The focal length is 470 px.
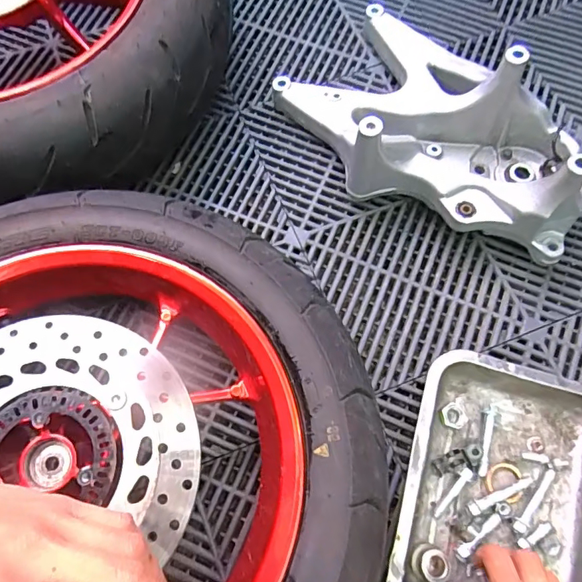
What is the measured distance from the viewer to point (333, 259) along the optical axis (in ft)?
1.801

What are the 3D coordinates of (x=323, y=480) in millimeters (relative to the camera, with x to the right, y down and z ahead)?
(25, 147, 356)

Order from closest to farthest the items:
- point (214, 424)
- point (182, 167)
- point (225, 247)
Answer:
point (225, 247), point (214, 424), point (182, 167)

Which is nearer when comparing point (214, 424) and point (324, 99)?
point (214, 424)

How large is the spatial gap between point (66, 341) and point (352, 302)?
0.989ft

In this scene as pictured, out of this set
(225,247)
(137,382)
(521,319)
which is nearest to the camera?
(137,382)

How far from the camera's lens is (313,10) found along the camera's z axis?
2.244 feet

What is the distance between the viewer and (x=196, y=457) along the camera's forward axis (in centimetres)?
34.4

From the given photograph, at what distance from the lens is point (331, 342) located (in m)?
0.394

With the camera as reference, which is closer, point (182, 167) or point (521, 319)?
point (521, 319)

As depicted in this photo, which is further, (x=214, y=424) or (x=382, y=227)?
(x=382, y=227)

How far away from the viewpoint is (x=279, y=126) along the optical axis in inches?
23.99

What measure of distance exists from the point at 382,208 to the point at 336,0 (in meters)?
0.338

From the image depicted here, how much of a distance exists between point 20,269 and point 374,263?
1.207 ft

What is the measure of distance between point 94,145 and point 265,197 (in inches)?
7.92

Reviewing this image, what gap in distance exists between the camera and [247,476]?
0.462 meters

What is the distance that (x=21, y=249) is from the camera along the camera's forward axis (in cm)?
42.1

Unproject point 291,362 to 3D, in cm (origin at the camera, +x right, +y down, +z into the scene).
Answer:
(0.0, 6.1, 39.2)

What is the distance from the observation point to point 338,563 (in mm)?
333

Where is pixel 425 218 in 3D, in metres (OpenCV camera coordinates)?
(0.159, -0.086, 0.571)

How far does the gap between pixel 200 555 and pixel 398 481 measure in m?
0.206

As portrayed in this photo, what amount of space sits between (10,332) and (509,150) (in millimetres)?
566

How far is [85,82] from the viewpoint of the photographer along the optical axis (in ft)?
1.503
